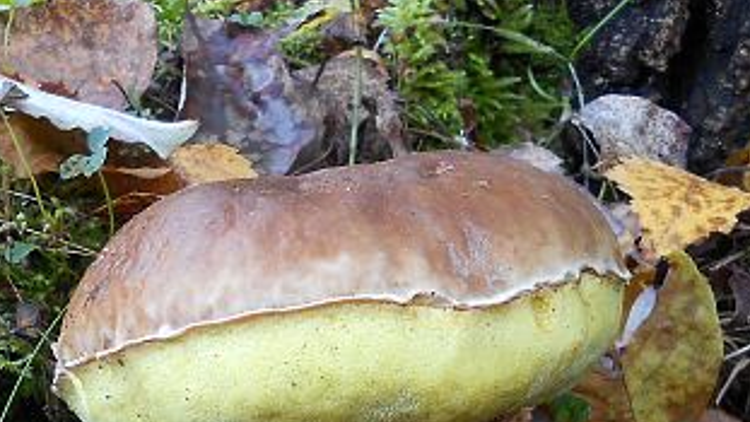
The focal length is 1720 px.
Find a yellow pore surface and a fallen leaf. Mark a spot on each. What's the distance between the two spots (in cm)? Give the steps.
Yellow pore surface: pixel (346, 370), depth: about 31.1 cm
Fallen leaf: pixel (32, 97), depth: about 41.6 cm
Gap across the image: about 9.8 cm
Depth gap = 41.6 - 31.1 = 10.5 cm
Distance = sqrt(gap across the image^2 + depth gap^2) = sqrt(9.8^2 + 10.5^2) = 14.4 cm
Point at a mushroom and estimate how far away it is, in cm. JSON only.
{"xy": [314, 408], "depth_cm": 31.8}
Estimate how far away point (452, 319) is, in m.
0.31
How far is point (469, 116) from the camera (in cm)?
47.9
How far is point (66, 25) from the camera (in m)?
0.46
